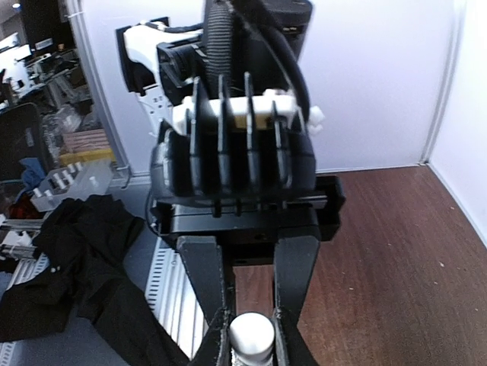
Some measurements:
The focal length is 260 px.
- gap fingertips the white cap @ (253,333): 1.7 cm
